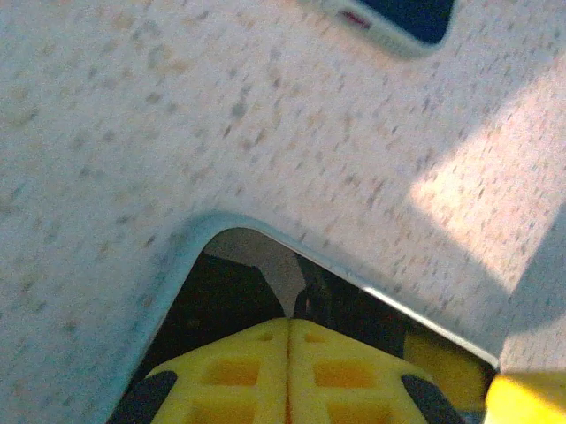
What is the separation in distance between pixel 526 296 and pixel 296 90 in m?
0.16

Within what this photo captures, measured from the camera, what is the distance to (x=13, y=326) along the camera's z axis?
7.5cm

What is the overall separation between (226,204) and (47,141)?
0.144 feet

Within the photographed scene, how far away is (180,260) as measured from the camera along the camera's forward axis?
90 mm

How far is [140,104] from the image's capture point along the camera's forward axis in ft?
0.27

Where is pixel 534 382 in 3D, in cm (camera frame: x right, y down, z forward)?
(10.1, 6.8, 13.6)

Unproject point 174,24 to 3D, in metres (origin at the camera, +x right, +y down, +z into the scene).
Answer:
(-0.027, -0.047, 0.086)

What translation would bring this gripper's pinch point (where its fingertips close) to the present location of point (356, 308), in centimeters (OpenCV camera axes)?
(2.2, -0.3, 1.7)

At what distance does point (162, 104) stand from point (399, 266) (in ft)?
0.32

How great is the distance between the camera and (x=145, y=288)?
8.7 cm

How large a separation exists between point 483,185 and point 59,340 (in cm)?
16.0

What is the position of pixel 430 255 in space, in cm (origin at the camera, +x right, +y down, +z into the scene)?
(5.8, 1.7, 13.5)

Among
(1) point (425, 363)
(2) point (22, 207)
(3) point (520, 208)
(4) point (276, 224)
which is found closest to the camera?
(2) point (22, 207)

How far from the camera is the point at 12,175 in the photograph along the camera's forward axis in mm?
73

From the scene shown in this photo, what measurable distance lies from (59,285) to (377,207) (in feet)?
0.32

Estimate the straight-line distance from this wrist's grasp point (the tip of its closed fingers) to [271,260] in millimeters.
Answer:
21

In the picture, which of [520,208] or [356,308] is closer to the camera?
[356,308]

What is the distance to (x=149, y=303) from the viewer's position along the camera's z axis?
0.09 metres

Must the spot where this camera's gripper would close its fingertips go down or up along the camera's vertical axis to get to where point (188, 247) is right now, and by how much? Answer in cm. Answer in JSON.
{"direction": "up", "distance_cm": 2.5}

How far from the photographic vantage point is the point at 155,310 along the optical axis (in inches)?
3.43

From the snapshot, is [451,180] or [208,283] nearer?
[208,283]

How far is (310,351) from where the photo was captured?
7.0cm

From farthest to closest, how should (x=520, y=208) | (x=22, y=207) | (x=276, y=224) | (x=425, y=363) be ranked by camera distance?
(x=520, y=208) → (x=425, y=363) → (x=276, y=224) → (x=22, y=207)

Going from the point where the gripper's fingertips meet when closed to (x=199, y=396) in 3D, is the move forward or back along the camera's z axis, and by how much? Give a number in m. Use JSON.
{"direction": "back", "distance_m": 0.037}

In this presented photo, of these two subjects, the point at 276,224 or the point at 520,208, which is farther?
the point at 520,208

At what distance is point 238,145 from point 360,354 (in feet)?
0.20

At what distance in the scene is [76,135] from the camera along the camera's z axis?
0.254ft
